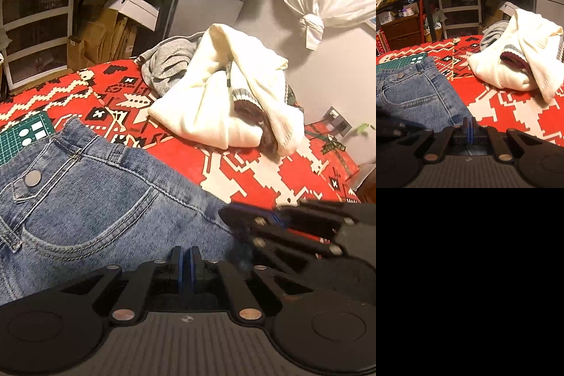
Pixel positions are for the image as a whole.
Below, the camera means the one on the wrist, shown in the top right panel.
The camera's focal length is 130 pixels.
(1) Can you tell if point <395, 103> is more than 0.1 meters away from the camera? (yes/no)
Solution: Yes
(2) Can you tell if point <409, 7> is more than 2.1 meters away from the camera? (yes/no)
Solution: No
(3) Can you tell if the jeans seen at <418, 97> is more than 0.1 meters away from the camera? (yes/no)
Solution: Yes
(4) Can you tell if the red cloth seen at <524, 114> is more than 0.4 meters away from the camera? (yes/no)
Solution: No
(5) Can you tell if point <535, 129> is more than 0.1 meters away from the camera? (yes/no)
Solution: Yes
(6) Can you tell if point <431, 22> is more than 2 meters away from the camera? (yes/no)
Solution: No
